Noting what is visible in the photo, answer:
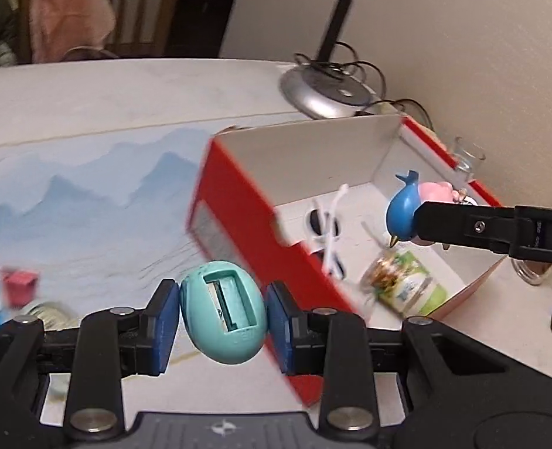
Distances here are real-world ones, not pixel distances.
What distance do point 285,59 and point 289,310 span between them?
1065mm

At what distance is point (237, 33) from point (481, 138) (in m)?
0.784

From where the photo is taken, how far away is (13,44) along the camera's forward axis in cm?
95.8

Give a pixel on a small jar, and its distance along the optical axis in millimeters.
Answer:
[403,285], 404 millimeters

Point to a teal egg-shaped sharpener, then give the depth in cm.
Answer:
(224, 311), 14.3 cm

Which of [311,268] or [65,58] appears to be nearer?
[311,268]

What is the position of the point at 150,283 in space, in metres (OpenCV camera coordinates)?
(-0.106, 0.052, 0.362)

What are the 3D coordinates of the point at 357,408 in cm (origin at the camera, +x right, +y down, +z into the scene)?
(1.4, 3.0, 6.7)

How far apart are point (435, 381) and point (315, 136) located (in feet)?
1.262

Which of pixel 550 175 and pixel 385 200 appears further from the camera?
pixel 550 175

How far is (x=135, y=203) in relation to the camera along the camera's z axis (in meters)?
0.420

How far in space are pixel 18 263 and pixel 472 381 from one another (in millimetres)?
356

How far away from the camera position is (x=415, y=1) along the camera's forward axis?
0.765 m

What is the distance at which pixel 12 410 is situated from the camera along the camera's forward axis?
0.182ft

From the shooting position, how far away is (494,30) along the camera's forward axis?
66.5cm

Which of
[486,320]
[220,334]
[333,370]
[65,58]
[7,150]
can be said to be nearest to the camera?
[333,370]

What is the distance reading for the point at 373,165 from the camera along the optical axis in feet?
1.818

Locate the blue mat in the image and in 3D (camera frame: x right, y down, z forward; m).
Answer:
(87, 206), at (-0.181, -0.016, 0.395)

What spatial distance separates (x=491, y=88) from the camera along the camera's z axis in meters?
0.704

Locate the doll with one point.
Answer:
[432,197]

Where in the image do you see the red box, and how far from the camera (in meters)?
[227, 200], 0.351 meters

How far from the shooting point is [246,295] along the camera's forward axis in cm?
14.5
